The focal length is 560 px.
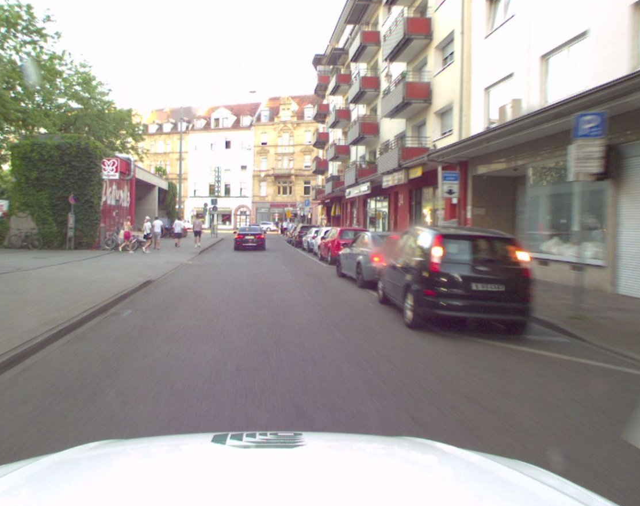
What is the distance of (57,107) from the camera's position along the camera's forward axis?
41.3m

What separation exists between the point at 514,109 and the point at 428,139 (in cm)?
895

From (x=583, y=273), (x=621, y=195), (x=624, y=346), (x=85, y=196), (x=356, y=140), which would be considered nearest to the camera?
(x=624, y=346)

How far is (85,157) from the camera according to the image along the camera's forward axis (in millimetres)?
25233

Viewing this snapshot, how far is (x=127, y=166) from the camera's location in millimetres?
32655

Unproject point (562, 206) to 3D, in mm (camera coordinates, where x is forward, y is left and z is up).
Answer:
(18511, -7401, 1505)

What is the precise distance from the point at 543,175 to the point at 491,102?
482 centimetres

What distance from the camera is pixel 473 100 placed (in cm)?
2081

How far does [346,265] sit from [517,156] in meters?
6.26

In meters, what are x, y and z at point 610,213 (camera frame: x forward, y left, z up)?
(13.19, -6.26, 0.91)

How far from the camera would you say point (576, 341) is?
8.60m

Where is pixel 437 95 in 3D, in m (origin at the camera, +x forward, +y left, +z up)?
(24.05, -4.79, 6.64)

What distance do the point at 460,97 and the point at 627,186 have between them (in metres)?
9.63

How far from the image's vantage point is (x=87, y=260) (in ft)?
65.8

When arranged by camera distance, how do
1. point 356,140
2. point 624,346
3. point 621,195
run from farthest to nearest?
1. point 356,140
2. point 621,195
3. point 624,346

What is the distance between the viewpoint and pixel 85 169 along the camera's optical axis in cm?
2523

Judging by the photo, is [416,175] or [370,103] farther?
[370,103]

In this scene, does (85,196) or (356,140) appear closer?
(85,196)

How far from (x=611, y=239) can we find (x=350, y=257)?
5.93 meters

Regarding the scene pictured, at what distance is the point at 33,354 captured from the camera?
20.6 feet

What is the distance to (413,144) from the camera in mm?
27893

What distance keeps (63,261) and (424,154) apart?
15487 mm
